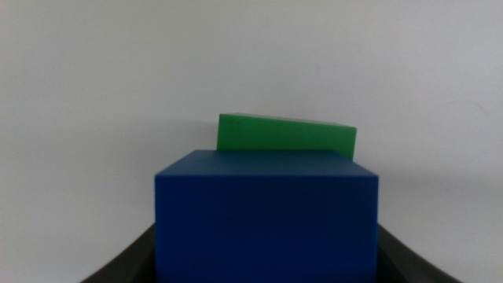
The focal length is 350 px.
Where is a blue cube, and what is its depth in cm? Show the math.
Location: (266, 213)
Edge pixels: (156, 216), (376, 216)
Apparent size = 376 - 156 = 220 px
Real size: about 5.4 cm
Distance = focal length * real size / apparent size = 350 * 5.4 / 220 = 8.6 cm
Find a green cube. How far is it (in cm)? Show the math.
Location: (248, 132)
Edge pixels: (218, 130), (354, 140)
Apparent size = sqrt((354 - 218)^2 + (140 - 130)^2) = 136 px
Real size: about 5.6 cm
Distance = focal length * real size / apparent size = 350 * 5.6 / 136 = 14.4 cm
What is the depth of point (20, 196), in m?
0.229
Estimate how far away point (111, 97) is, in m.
0.219
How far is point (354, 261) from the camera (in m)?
0.086
